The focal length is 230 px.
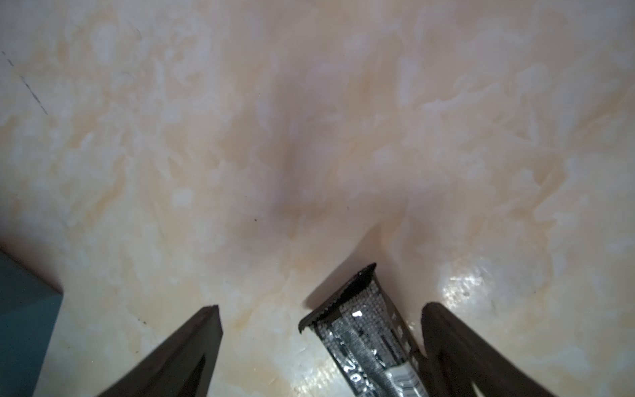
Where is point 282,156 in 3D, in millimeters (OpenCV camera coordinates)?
(-21, -24, 136)

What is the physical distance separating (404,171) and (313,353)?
0.368 feet

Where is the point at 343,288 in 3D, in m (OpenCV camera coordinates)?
(0.013, 0.043, 0.116)

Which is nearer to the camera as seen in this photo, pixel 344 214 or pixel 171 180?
pixel 344 214

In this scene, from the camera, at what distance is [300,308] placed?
136 millimetres

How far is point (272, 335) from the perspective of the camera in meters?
0.14

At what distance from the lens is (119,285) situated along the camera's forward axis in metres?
0.17

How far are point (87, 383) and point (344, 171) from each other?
0.827 ft

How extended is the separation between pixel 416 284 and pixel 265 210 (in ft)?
0.31

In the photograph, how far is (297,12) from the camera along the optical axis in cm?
13.1

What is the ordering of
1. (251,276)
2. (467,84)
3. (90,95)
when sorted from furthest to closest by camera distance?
1. (90,95)
2. (251,276)
3. (467,84)

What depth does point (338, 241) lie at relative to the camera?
130mm

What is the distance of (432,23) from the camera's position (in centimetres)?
11.5

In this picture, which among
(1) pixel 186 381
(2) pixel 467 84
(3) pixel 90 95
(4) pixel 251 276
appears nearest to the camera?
(1) pixel 186 381

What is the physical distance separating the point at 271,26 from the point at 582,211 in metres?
0.19

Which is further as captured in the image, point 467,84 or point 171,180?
point 171,180

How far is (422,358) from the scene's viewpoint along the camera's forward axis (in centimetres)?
11.0

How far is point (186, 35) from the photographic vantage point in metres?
0.15

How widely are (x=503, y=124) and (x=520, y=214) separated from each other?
0.137 feet

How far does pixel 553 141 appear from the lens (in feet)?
0.35

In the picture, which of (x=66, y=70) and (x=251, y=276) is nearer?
(x=251, y=276)

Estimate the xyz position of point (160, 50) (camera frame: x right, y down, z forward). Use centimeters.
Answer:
(-10.7, -9.5, 15.3)

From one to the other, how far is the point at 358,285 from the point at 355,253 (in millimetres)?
19
